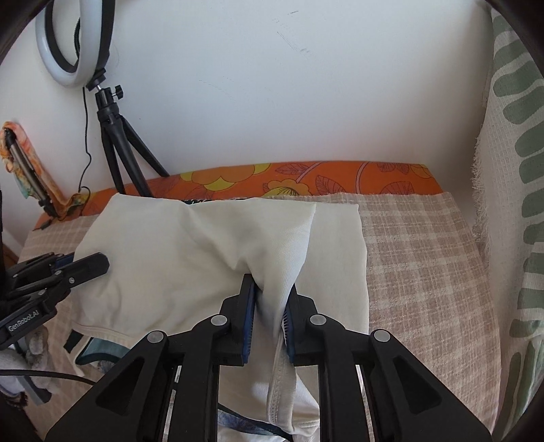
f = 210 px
> Hey, which is nearer the camera, pixel (235, 326) or the cream garment at pixel (190, 244)?
Pixel (235, 326).
> Distance from the cream garment at pixel (190, 244) to pixel (235, 326)?
10.3 centimeters.
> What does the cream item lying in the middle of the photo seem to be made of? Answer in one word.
Fabric
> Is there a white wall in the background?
Yes, there is.
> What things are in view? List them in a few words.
Cream cloth, black gripper, tripod, ring light, patterned fabric, curtain, wall
> What's the length of the vector from pixel (237, 311) to pixel (343, 318)?
8.4 centimeters.
